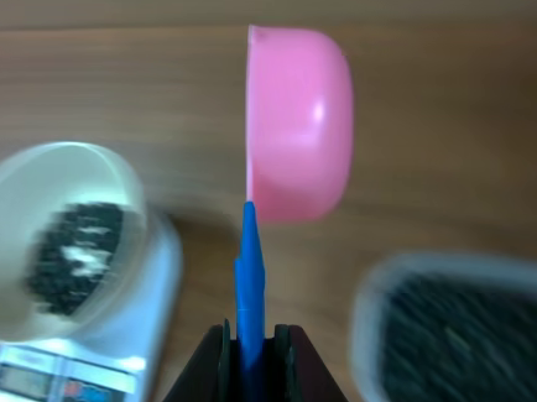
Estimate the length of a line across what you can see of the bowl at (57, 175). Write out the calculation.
True size ≈ 16.3 cm
Opposite edges: (42, 145), (42, 338)
Size in pixels = 338 − 145 = 193 px
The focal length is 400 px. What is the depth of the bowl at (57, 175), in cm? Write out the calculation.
Depth = focal length × true size ÷ size in pixels = 400 × 16.3 ÷ 193 = 33.8 cm
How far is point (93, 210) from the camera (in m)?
0.378
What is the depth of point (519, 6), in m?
0.411
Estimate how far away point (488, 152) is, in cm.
36.8
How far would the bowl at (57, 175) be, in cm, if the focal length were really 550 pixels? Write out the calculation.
Depth = focal length × true size ÷ size in pixels = 550 × 16.3 ÷ 193 = 46.5 cm
